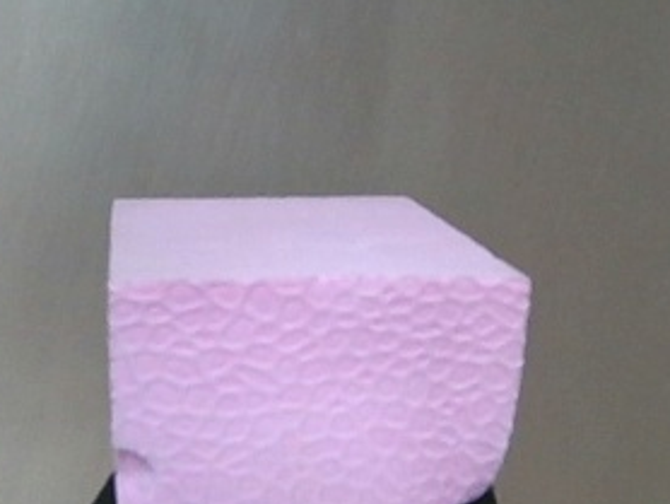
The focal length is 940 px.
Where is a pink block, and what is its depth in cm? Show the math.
Location: (314, 353)
Endpoints: (113, 444), (506, 438)
Apparent span = sqrt((506 - 113)^2 + (444 - 438)^2) = 393 px
Actual span ≈ 5.5 cm
Distance = focal length * actual span / apparent span = 940 * 5.5 / 393 = 13.2 cm
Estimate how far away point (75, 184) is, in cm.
19.5
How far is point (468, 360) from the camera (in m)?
0.13
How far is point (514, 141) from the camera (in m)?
0.21
